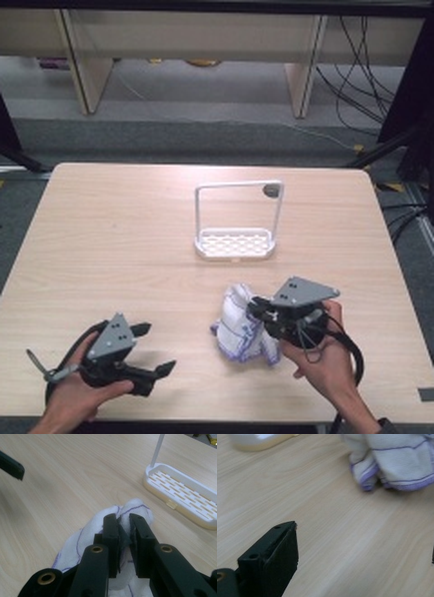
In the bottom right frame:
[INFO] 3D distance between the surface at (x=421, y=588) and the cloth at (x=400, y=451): 129 mm
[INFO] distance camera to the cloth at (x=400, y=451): 173 mm
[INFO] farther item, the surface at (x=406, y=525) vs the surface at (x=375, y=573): the surface at (x=406, y=525)
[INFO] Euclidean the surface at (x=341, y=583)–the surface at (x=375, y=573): 28 mm
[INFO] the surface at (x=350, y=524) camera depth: 176 mm
